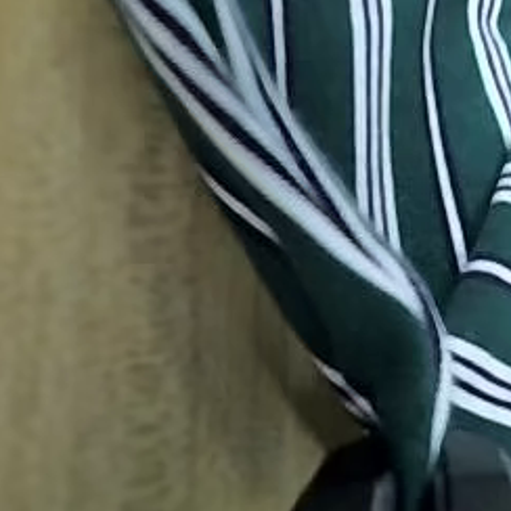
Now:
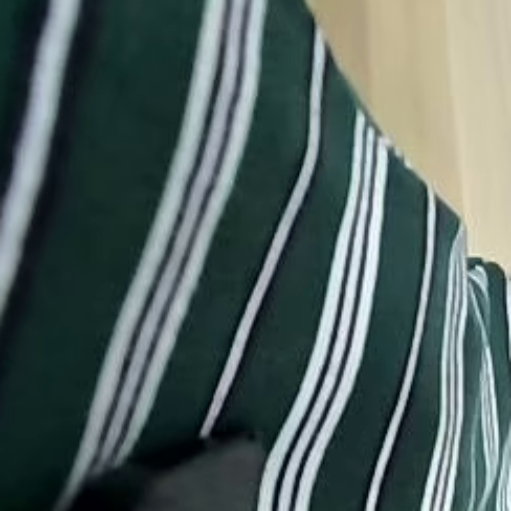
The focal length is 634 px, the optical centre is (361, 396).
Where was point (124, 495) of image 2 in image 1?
on the gripper
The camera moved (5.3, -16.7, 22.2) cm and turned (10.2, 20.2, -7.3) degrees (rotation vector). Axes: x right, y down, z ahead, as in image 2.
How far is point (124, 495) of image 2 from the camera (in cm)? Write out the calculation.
Same point in image 1: it moves with the camera, so can't triangulate
Depth by eye ≈ 7.1 cm
